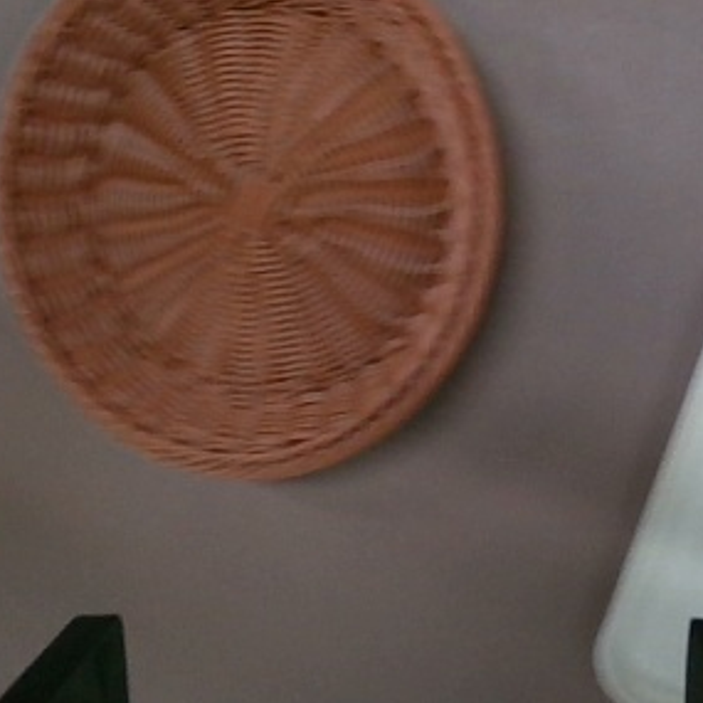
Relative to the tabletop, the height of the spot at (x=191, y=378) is 19 millimeters.
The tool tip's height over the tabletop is 362 millimeters.
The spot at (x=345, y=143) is 15 millimeters above the tabletop.
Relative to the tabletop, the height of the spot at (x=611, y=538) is 0 millimeters.
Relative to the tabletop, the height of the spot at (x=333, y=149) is 16 millimeters.
